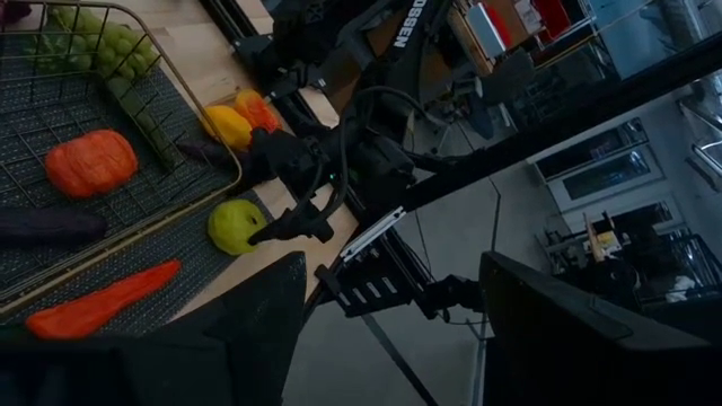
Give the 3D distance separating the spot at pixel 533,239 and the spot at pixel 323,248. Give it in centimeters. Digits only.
542.6
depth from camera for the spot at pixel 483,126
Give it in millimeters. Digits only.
3528
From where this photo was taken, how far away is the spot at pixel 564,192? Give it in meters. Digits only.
5.942
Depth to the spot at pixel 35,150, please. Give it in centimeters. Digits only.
37.8
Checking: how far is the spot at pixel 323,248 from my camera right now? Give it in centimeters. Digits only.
66.8
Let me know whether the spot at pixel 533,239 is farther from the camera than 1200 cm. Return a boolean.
False
